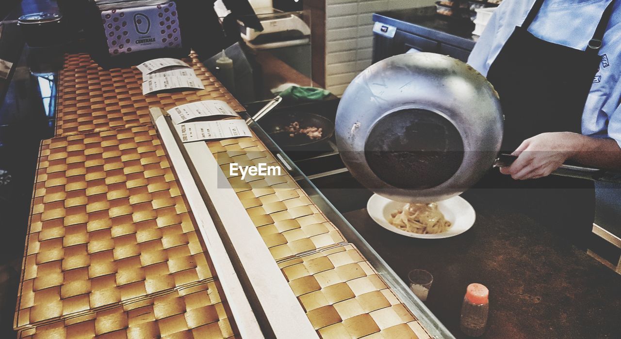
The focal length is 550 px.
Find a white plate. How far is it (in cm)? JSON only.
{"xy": [446, 206], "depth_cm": 143.8}
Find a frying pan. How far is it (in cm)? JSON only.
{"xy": [304, 122], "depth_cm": 186.4}
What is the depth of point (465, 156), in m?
0.88
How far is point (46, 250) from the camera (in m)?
0.98
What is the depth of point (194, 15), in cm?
189.1
